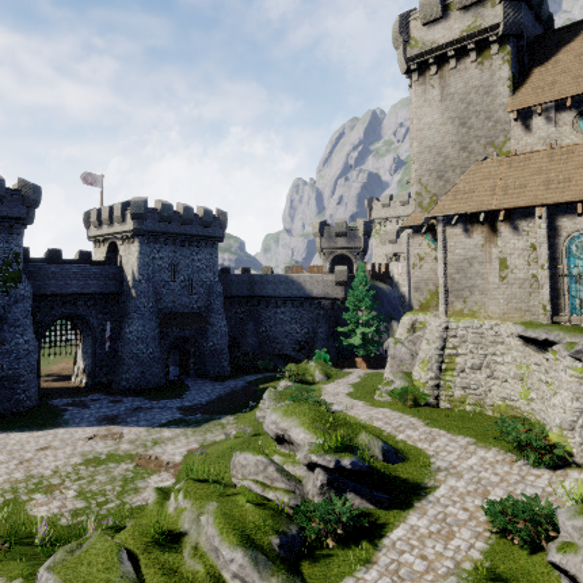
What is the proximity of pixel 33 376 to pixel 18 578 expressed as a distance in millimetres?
25058

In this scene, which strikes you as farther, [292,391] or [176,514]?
[292,391]

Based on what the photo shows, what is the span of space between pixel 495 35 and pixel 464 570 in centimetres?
2698

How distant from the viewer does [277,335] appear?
51358 mm

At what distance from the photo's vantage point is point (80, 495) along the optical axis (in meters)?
18.5

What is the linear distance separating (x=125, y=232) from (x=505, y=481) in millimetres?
34907

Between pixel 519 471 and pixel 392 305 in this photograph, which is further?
pixel 392 305

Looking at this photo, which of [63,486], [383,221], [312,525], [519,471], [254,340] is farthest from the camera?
[383,221]

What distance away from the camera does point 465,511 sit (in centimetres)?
1399

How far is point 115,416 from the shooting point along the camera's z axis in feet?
97.7

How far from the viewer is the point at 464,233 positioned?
2484cm

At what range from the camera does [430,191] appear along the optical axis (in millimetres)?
29019

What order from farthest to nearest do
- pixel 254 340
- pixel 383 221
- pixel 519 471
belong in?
pixel 383 221, pixel 254 340, pixel 519 471

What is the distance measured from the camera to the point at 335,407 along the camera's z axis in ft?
83.1

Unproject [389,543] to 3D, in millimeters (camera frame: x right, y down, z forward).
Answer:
(2462, 6504, 12488)

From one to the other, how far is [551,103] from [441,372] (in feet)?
51.3

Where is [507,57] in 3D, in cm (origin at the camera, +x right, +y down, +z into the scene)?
(1247, -1372, 2586)

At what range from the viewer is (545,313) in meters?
22.3

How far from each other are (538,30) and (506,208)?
14.9m

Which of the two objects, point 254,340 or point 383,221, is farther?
point 383,221

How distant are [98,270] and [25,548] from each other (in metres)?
28.6

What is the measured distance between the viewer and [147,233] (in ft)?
128

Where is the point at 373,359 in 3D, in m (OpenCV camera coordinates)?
(7.51, 6.29, 43.37)
